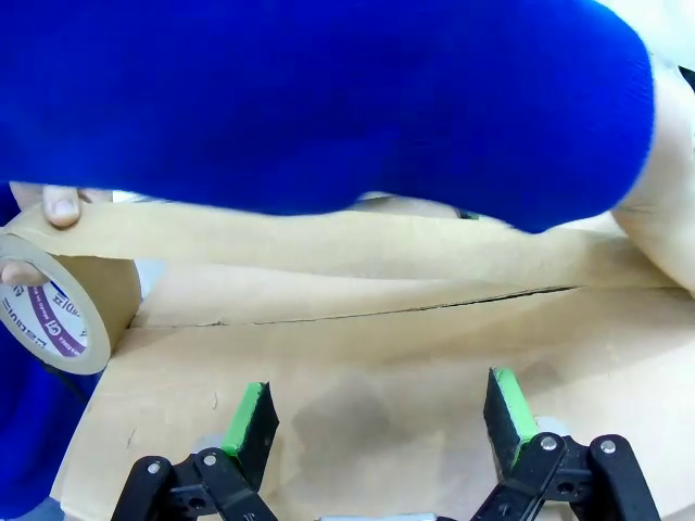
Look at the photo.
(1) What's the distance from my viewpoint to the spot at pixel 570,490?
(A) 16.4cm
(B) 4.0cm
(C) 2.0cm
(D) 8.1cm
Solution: (D) 8.1cm
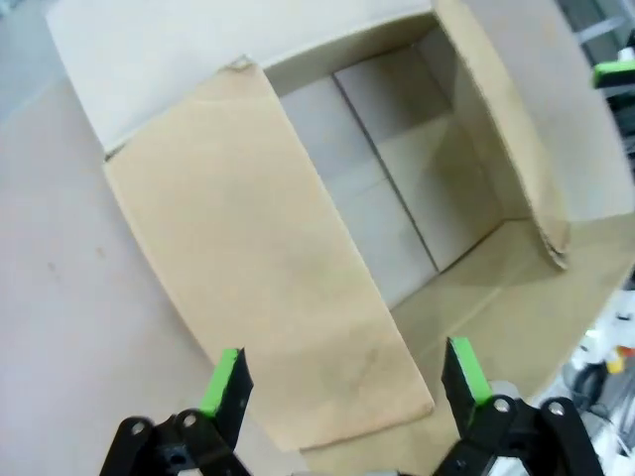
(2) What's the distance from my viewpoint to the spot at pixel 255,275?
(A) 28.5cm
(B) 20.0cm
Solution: (B) 20.0cm
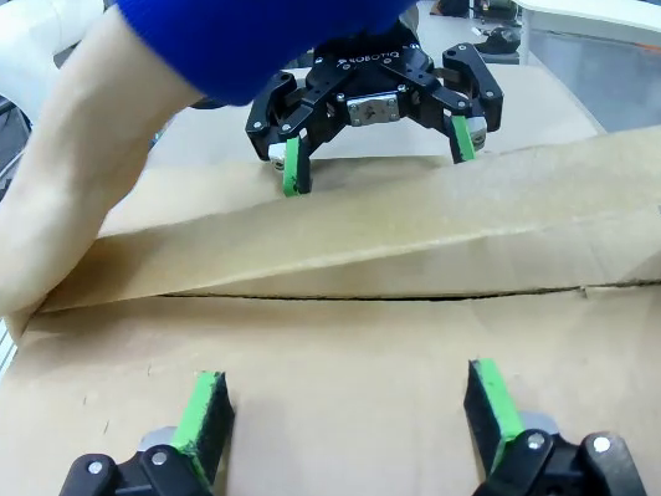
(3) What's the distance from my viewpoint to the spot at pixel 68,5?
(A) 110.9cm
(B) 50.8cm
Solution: (B) 50.8cm
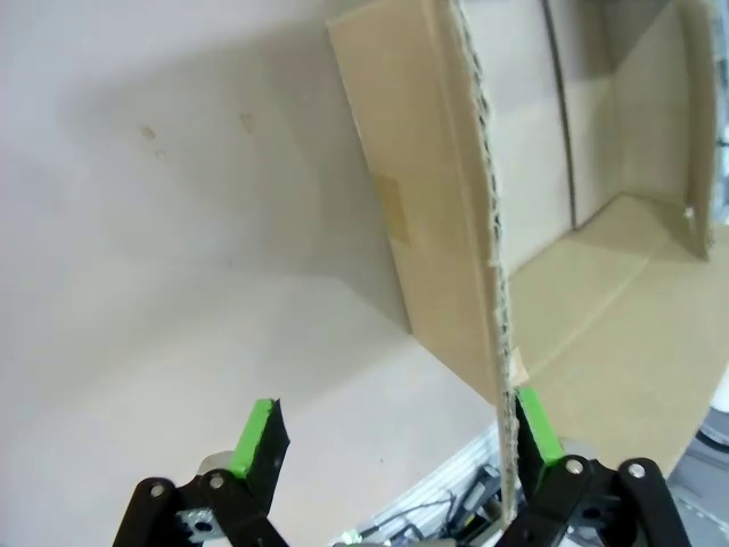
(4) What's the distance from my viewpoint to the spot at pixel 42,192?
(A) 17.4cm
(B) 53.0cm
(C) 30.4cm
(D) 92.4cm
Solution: (A) 17.4cm
